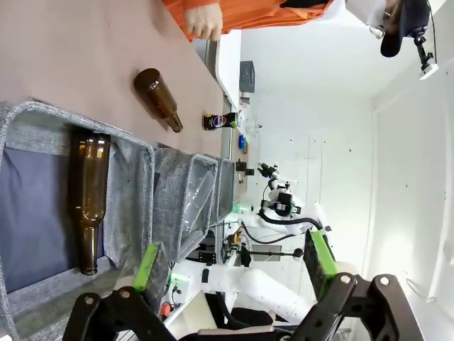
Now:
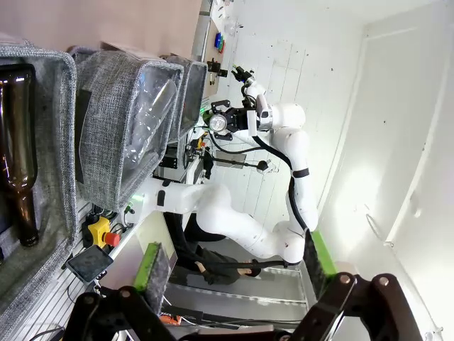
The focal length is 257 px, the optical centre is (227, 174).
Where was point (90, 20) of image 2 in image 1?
[150, 126]
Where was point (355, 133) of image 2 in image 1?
[383, 206]
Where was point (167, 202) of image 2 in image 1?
[210, 279]
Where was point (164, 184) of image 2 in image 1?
[207, 264]
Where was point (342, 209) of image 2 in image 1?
hidden
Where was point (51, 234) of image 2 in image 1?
[128, 269]
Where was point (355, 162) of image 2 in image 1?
[387, 233]
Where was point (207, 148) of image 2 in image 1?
[243, 244]
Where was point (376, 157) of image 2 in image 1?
[405, 222]
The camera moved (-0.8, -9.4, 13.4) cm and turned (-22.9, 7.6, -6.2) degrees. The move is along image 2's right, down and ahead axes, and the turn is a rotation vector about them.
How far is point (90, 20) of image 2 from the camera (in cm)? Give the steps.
In image 1: (150, 126)
Lens distortion: too large to triangulate
Estimated depth ≈ 28.6 cm
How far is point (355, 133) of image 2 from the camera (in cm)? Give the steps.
In image 1: (383, 206)
Lens distortion: too large to triangulate
Estimated depth ≈ 321.1 cm
